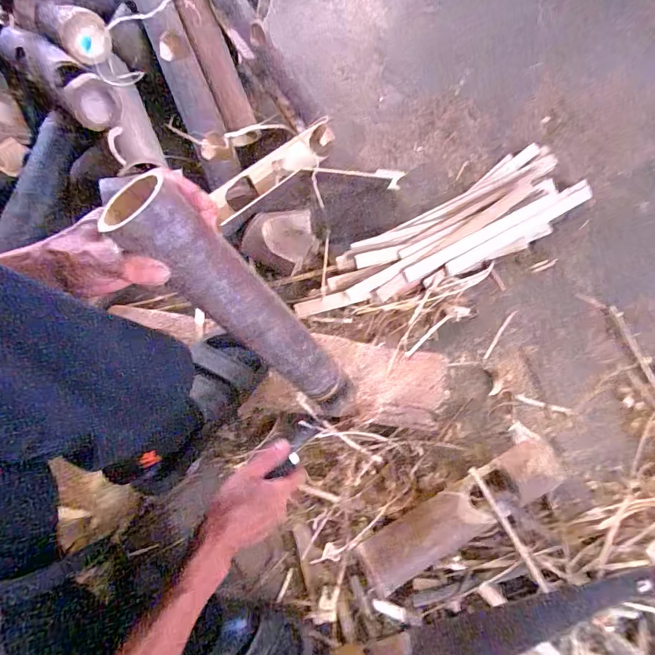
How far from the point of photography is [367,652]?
1.740 feet

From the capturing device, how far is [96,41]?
2.280 feet

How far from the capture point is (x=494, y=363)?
0.676 m

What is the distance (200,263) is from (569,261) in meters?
0.678

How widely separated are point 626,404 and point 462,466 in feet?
0.958

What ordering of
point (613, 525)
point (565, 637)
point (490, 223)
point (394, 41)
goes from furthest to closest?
point (394, 41)
point (490, 223)
point (613, 525)
point (565, 637)

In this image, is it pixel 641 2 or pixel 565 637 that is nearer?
pixel 565 637

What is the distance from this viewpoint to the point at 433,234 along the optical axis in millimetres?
710

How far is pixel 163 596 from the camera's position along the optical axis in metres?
0.373

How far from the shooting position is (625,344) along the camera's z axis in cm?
69.3

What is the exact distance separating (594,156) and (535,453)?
23.80 inches

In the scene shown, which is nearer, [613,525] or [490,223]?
[613,525]

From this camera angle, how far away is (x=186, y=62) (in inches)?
28.02

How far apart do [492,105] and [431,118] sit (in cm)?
13.8

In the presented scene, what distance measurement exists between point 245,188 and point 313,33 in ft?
1.494

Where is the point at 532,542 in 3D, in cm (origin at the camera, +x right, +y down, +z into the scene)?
(28.8, 30.1, 57.7)

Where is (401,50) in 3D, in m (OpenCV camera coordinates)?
(0.157, -0.590, 0.875)

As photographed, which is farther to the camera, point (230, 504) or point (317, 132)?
point (317, 132)

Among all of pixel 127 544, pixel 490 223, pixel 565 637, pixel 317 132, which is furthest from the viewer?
pixel 317 132

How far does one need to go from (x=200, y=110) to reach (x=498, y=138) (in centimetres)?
56.9

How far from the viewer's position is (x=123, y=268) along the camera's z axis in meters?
0.297

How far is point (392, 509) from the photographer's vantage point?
0.586m

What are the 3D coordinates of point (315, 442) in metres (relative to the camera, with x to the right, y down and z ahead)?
(-0.018, 0.169, 0.607)
